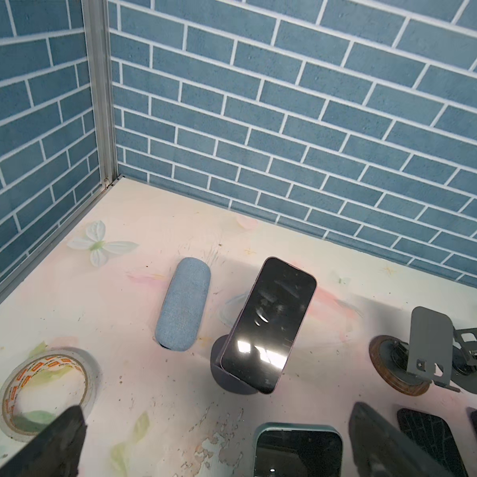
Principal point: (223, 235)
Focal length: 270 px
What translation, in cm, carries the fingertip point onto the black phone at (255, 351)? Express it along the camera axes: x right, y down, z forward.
5.0, 5.1, 22.6
